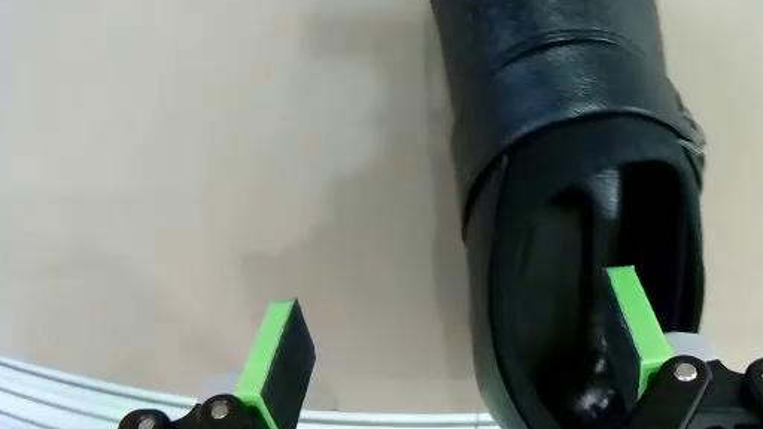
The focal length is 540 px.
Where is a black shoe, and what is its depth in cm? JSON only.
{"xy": [578, 143], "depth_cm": 12.6}
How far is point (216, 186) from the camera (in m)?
0.205
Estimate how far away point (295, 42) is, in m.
0.202
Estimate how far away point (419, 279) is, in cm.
22.2
